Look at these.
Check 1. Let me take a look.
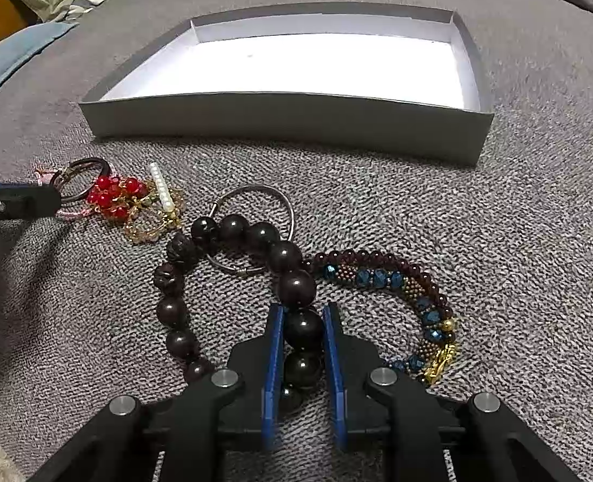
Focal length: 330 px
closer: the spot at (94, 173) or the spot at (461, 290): The spot at (461, 290)
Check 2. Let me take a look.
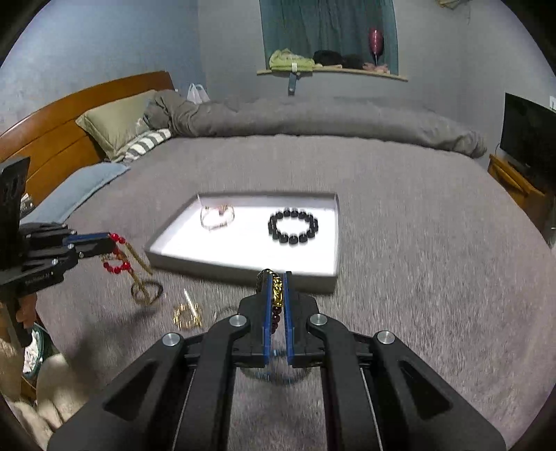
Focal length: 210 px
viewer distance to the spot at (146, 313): 0.234 m
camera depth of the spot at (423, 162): 0.542 m
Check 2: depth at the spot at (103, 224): 0.445 m
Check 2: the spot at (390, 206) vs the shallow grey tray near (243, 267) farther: The spot at (390, 206)
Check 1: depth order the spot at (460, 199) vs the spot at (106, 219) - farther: The spot at (106, 219)
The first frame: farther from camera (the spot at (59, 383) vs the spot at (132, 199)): The spot at (132, 199)
